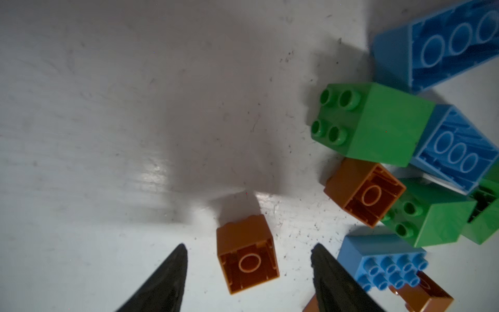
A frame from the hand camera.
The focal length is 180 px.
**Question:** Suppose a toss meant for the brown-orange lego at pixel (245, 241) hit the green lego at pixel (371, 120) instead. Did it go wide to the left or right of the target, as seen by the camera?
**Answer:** right

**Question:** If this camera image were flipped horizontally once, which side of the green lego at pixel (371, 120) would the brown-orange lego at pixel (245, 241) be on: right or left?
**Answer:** right

